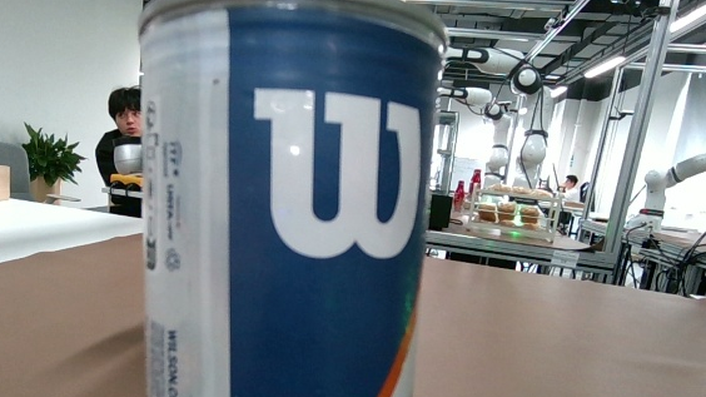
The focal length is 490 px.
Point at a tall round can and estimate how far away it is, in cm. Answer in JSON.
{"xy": [289, 89], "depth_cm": 8.2}
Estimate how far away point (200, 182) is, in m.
0.09
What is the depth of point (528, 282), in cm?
97.5
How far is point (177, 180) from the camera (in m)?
0.09
